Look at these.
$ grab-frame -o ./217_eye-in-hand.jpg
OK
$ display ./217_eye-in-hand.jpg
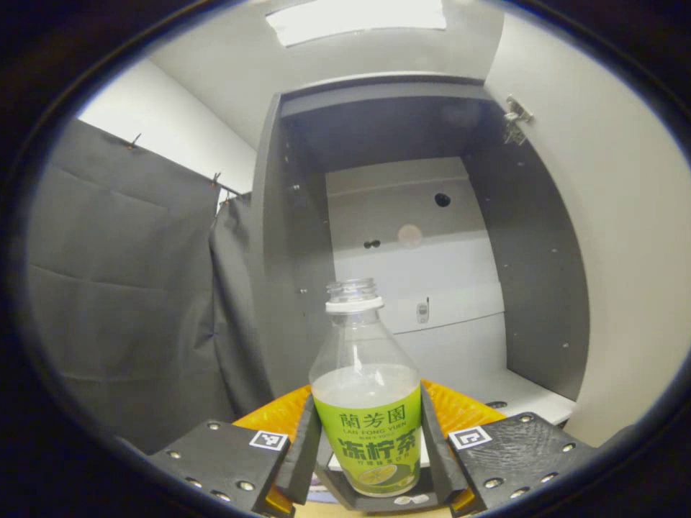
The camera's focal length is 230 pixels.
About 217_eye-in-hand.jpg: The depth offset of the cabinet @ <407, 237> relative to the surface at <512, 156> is 23.4 cm.
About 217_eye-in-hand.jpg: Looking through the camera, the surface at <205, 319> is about 89.0 cm away.
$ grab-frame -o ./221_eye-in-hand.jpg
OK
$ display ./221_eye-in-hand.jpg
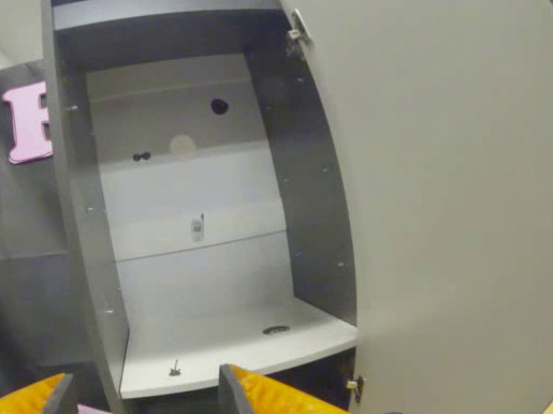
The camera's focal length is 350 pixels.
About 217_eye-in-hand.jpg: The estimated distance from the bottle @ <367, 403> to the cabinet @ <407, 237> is 48.2 cm.
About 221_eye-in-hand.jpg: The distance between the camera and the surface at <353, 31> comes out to 39.9 cm.
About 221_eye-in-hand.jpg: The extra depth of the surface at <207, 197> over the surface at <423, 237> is 35.1 cm.
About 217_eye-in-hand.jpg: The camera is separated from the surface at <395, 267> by 51.7 cm.
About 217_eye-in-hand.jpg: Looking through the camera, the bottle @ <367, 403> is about 8.8 cm away.
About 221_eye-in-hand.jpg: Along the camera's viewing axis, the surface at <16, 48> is 222.1 cm out.
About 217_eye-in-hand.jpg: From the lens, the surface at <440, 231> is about 52.0 cm away.
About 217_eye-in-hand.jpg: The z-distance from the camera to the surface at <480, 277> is 47.6 cm.
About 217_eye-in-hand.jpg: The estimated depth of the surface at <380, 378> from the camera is 9.7 cm.
